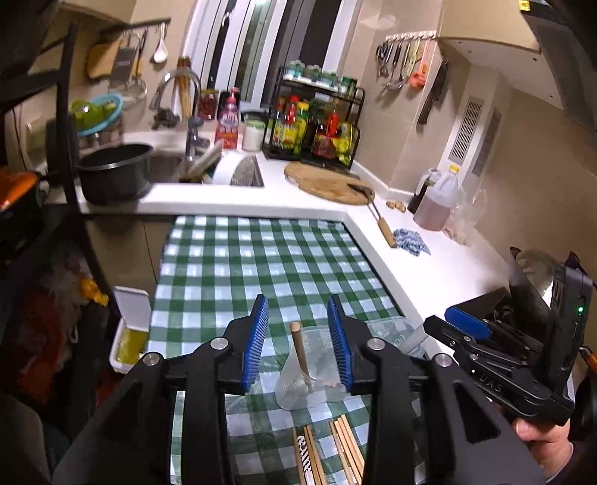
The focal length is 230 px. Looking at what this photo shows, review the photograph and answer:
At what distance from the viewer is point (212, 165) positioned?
750 millimetres

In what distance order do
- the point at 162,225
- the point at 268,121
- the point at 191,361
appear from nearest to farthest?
the point at 191,361 → the point at 162,225 → the point at 268,121

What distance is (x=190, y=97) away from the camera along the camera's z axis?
2.715ft

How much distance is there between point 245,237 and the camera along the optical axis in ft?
1.825

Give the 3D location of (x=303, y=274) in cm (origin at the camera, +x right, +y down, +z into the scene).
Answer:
(0.9, 7.0, 49.4)

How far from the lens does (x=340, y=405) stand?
0.279 metres

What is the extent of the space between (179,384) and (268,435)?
261mm

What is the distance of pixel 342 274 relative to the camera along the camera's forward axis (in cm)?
52.6

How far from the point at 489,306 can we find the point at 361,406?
0.458m

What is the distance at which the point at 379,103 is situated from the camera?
82.2 centimetres

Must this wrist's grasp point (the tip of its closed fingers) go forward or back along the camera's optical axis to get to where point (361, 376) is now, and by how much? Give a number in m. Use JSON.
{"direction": "back", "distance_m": 0.065}

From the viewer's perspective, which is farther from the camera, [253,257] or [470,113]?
[470,113]

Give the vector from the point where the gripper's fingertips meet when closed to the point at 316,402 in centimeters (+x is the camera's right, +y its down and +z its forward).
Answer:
(2.5, 18.9, 13.4)

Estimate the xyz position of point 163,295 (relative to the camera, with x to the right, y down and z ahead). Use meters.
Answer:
(-0.249, 0.098, 0.361)

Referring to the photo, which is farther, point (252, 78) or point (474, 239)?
point (252, 78)

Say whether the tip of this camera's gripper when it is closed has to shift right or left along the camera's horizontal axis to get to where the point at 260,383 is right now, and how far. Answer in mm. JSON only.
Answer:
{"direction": "left", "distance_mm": 56}

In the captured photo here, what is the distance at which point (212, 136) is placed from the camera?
92.2cm

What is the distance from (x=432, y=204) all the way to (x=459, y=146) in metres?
0.299

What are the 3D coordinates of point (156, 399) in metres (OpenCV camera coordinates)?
(-0.044, 0.049, 0.048)

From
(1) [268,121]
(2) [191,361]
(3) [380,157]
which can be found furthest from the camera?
(1) [268,121]

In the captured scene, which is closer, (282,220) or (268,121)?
(282,220)

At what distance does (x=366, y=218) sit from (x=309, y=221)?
0.176 metres

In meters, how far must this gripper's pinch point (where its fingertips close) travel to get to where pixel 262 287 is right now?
0.323

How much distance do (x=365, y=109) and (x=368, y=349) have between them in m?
1.112

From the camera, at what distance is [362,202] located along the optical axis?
751mm

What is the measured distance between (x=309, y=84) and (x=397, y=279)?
2.729 feet

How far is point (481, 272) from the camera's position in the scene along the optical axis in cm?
59.6
